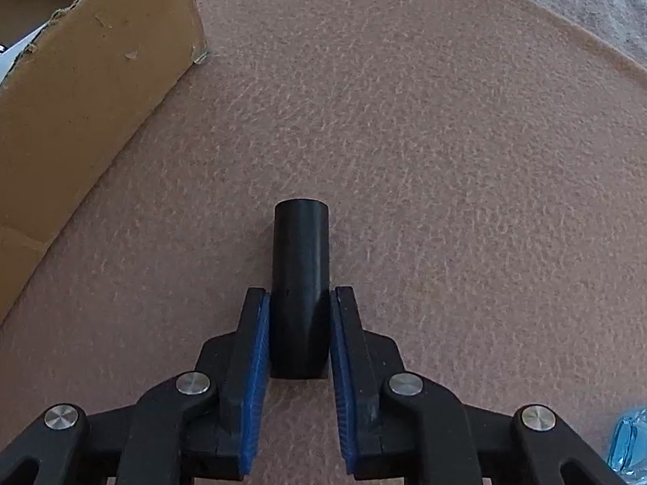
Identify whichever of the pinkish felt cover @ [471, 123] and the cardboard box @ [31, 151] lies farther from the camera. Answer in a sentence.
The pinkish felt cover is more distant.
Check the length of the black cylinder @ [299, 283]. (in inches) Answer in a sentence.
That's around 2.1 in.
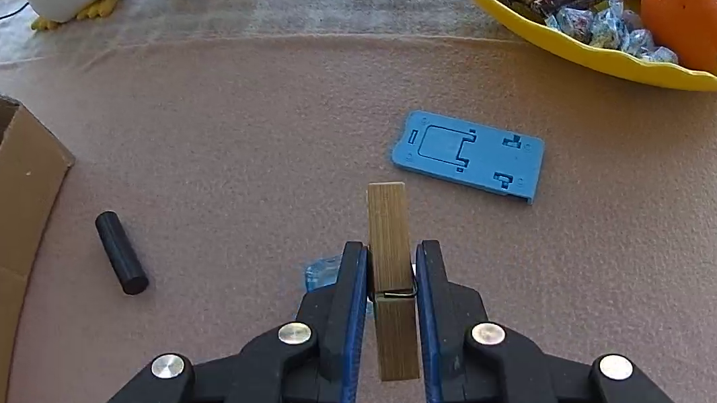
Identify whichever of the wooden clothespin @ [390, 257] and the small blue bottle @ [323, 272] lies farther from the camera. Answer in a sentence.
The small blue bottle is more distant.
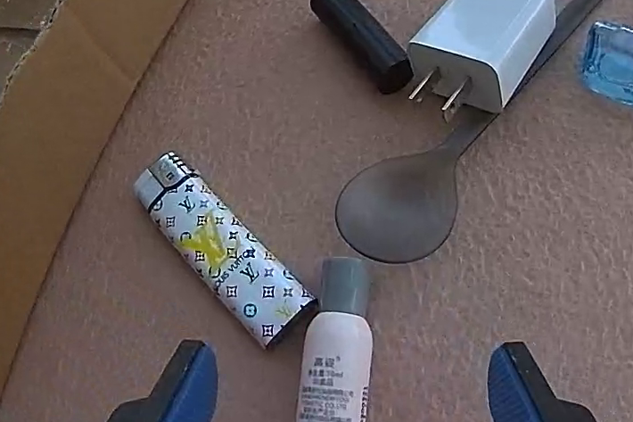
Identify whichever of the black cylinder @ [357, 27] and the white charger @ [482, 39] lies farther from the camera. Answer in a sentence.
The black cylinder is more distant.
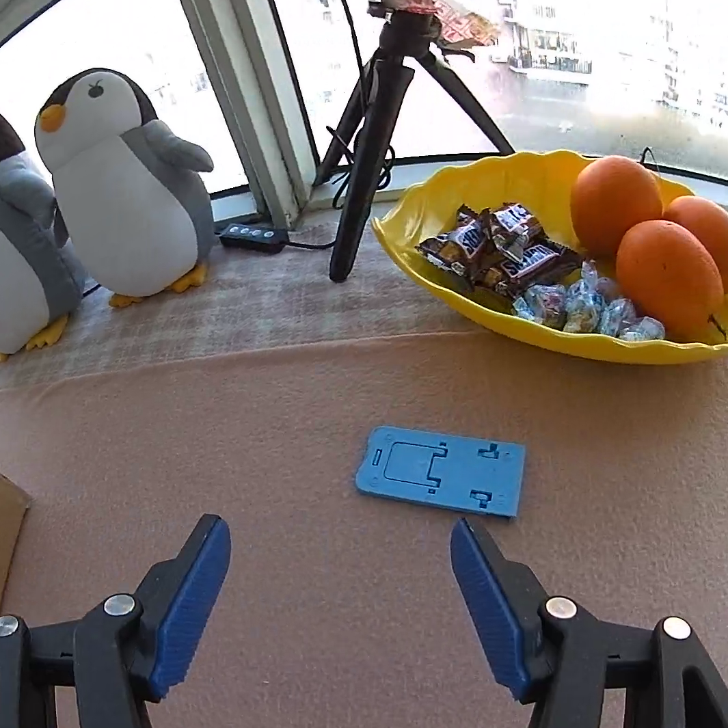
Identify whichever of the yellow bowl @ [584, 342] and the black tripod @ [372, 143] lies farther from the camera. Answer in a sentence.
The black tripod is more distant.
